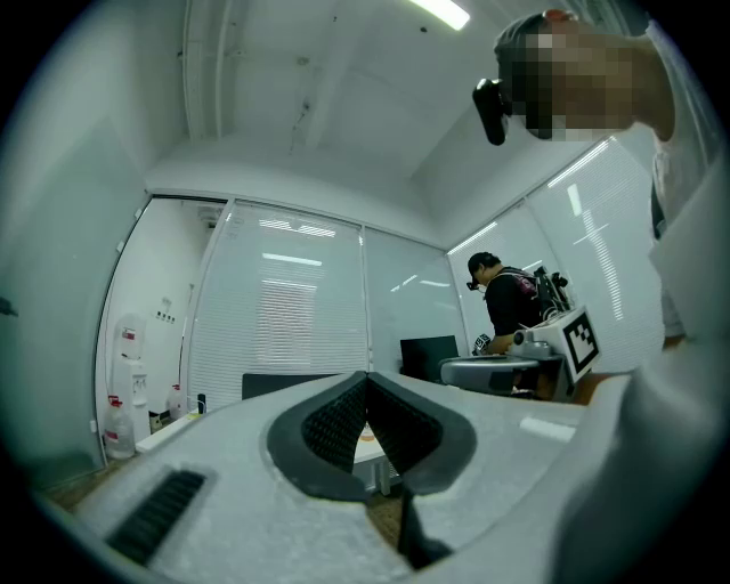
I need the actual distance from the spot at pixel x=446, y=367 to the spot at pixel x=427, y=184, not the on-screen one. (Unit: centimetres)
315 centimetres.
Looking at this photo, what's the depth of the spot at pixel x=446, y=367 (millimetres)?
163 millimetres.
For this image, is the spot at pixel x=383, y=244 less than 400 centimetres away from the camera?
Yep.
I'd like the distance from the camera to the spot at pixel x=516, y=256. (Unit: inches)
56 inches.
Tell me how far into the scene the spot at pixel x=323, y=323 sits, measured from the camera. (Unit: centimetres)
123 centimetres.
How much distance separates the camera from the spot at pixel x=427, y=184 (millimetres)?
2533 millimetres.
